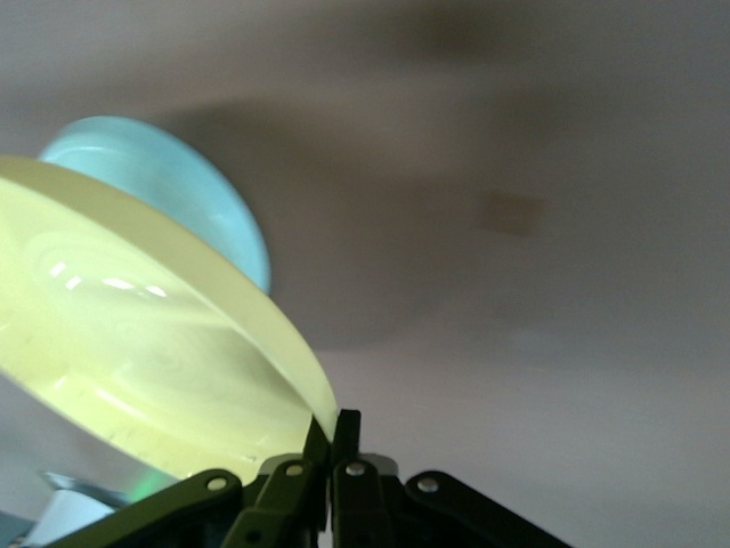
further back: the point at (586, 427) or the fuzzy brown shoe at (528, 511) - No fuzzy brown shoe in view
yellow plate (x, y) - (148, 343)
